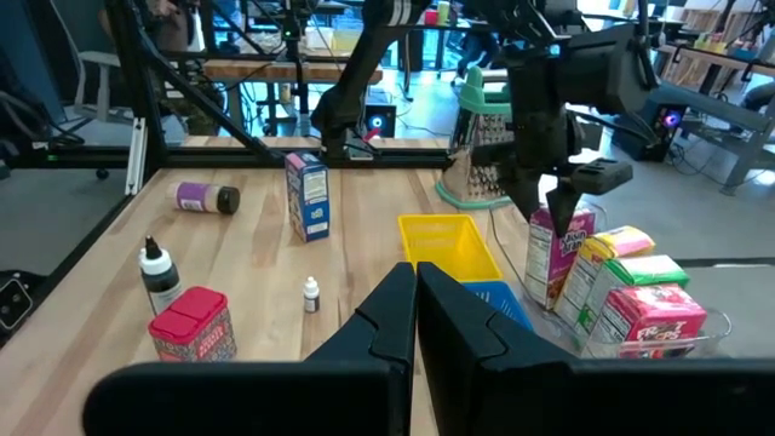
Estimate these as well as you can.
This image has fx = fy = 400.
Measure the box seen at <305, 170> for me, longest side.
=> 13.5 centimeters.
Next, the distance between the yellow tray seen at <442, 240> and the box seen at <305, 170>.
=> 23.0 centimeters.
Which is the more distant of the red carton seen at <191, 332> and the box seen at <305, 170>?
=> The box.
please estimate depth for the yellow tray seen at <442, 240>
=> 60.5 centimeters.
